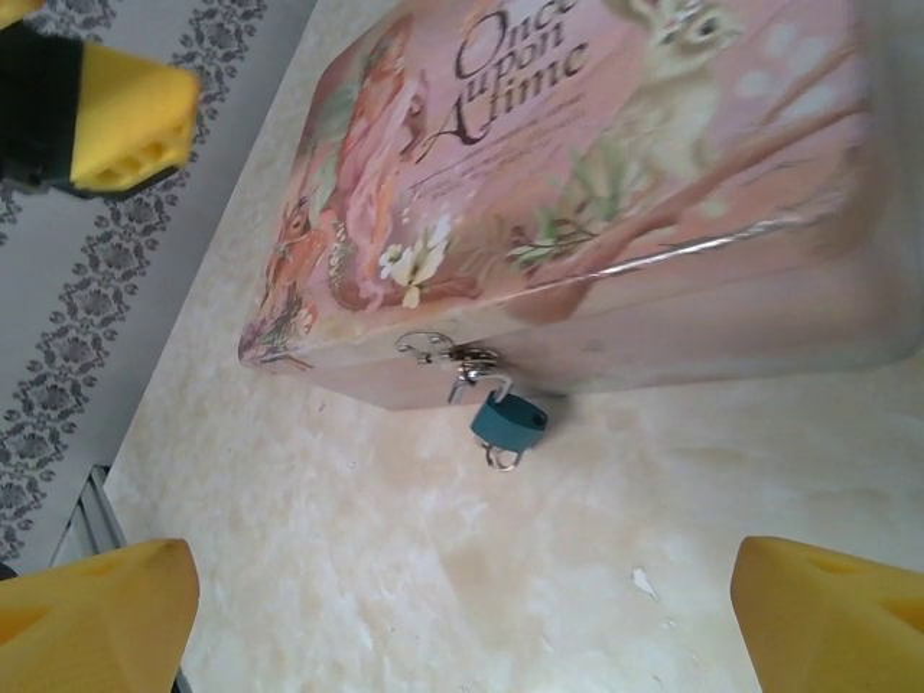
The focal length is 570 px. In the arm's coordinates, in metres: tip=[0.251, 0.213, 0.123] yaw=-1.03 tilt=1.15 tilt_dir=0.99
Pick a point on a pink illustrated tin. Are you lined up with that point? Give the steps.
Pink illustrated tin: at (611, 194)
Going straight down, the gripper lands at: (731, 610)
Error right in the picture ≈ 0.025 m, after correcting for the viewing angle (in raw pixels, the point is left of the landing spot)
Error up in the picture ≈ 0.084 m
Picture right, in the arm's axes = (cos(yaw), sin(yaw)) = (cos(-1.03), sin(-1.03)) = (0.515, -0.857)
Picture up, in the arm's axes = (-sin(yaw), cos(yaw)) = (0.857, 0.515)
Move = error right · picture right + error up · picture up = 0.025 · (0.515, -0.857) + 0.084 · (0.857, 0.515) = (0.085, 0.022) m
Goal = tip + move = (0.251, 0.213) + (0.085, 0.022) = (0.336, 0.235) m
Length of the move = √(0.085² + 0.022²) = 0.088 m
Lined up (within 0.02 m)? 0.088 ≥ 0.02, so no
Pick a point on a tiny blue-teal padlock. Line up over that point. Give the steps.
Tiny blue-teal padlock: at (508, 425)
Going straight down, the gripper lands at: (731, 610)
Error right in the picture ≈ -0.058 m
Error up in the picture ≈ 0.067 m
Picture right, in the arm's axes = (cos(yaw), sin(yaw)) = (cos(-1.03), sin(-1.03)) = (0.515, -0.857)
Picture up, in the arm's axes = (-sin(yaw), cos(yaw)) = (0.857, 0.515)
Move = error right · picture right + error up · picture up = -0.058 · (0.515, -0.857) + 0.067 · (0.857, 0.515) = (0.028, 0.084) m
Goal = tip + move = (0.251, 0.213) + (0.028, 0.084) = (0.279, 0.297) m
Length of the move = √(0.028² + 0.084²) = 0.089 m
Lined up before the move (within 0.02 m)? 0.089 ≥ 0.02, so no
